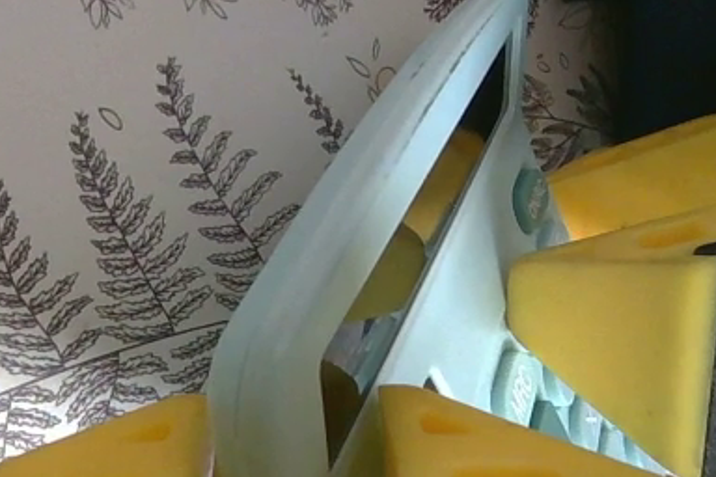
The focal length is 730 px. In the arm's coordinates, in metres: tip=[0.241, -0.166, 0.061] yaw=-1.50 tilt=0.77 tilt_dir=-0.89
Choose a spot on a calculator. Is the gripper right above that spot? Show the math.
Calculator: at (310, 323)
Going straight down, the gripper lands at: (294, 423)
Offset right in the image ≈ -0.005 m (measured in the arm's xy plane; from this camera angle, the point appears right of the landing spot)
Offset up in the image ≈ 0.016 m
Image right, in the arm's axes = (cos(yaw), sin(yaw)) = (cos(-1.50), sin(-1.50)) = (0.071, -0.997)
Image up, in the arm's axes = (-sin(yaw), cos(yaw)) = (0.997, 0.071)
Move = offset right · image right + offset up · image up = -0.005 · (0.071, -0.997) + 0.016 · (0.997, 0.071) = (0.016, 0.006) m
Target = tip + move = (0.241, -0.166) + (0.016, 0.006) = (0.257, -0.160) m
Length of the move = √(0.016² + 0.006²) = 0.017 m
Lined up (within 0.02 m)? 0.017 < 0.02, so yes
